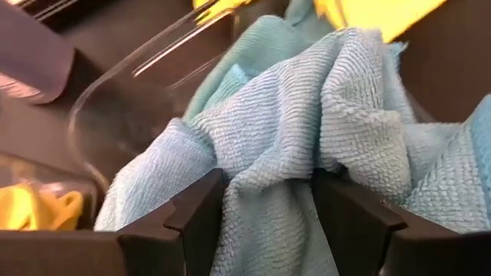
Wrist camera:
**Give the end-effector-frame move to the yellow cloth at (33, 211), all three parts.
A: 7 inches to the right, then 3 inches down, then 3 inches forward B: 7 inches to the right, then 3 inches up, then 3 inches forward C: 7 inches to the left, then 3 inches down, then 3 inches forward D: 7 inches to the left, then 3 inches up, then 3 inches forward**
C: 7 inches to the left, then 3 inches down, then 3 inches forward

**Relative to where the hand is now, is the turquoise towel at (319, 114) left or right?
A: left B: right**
B: right

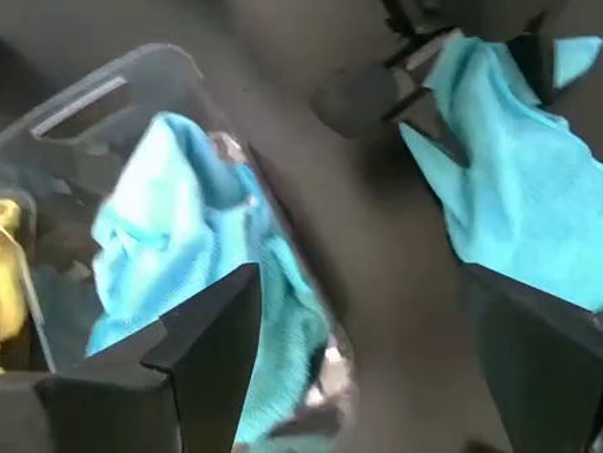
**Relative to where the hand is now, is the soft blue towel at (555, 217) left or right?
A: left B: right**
B: right

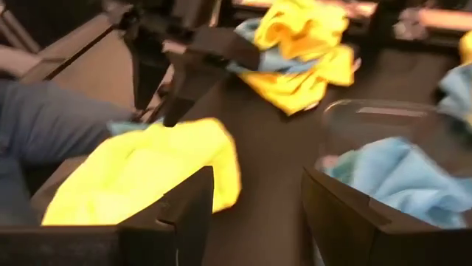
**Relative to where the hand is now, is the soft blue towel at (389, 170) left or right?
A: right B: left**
A: right

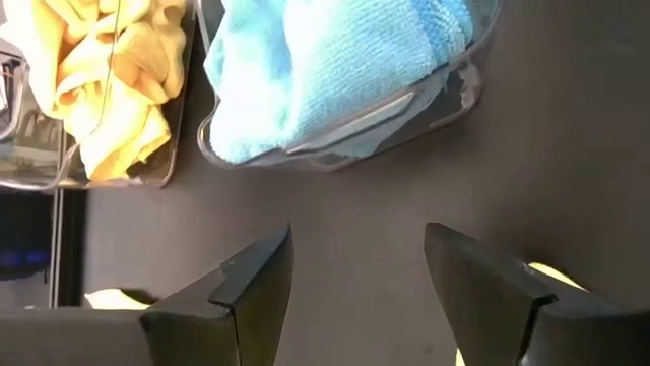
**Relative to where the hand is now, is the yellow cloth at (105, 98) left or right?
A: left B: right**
A: left

